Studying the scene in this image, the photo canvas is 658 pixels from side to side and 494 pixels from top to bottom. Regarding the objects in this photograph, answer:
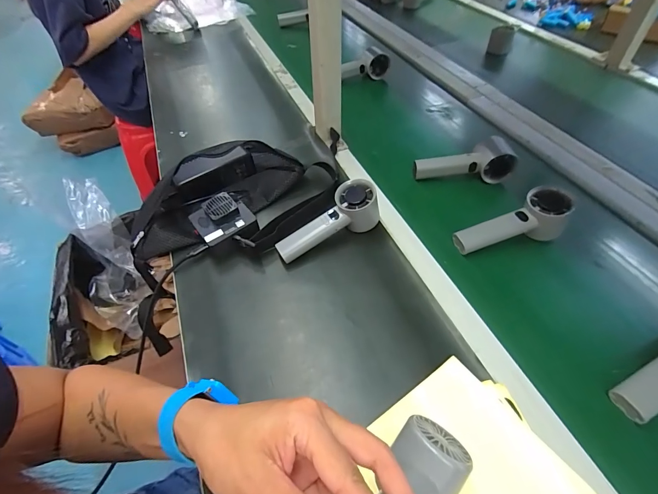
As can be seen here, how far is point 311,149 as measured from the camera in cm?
63.8

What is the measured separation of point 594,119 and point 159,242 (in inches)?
37.86

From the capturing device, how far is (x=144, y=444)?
0.25m

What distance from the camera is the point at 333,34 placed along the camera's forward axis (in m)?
0.52

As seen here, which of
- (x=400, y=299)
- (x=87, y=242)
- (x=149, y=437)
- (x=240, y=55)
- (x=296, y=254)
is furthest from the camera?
(x=240, y=55)

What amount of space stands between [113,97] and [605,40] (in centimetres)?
147.7

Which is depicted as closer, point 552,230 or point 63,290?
point 552,230

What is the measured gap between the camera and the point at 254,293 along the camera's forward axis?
1.482ft

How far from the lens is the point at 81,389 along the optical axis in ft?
0.95

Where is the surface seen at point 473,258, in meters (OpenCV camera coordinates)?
(0.197, 0.016, 0.461)

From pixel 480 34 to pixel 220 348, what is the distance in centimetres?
100.7

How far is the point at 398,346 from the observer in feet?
1.26

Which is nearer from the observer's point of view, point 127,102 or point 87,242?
point 87,242

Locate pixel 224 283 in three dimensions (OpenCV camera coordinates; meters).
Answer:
(-0.144, 0.051, 0.464)

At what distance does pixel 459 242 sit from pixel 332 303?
0.20 meters

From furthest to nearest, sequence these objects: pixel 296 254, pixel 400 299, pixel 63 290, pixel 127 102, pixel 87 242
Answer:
pixel 127 102 > pixel 87 242 > pixel 63 290 > pixel 296 254 > pixel 400 299

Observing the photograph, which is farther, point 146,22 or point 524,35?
point 146,22

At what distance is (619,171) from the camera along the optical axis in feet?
1.85

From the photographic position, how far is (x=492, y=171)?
0.55 meters

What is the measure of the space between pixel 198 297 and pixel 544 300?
1.487 feet

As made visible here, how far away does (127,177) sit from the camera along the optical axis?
1.96m

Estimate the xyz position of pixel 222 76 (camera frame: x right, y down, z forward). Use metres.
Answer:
(-0.283, -0.451, 0.898)

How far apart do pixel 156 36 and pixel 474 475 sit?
1.38 m
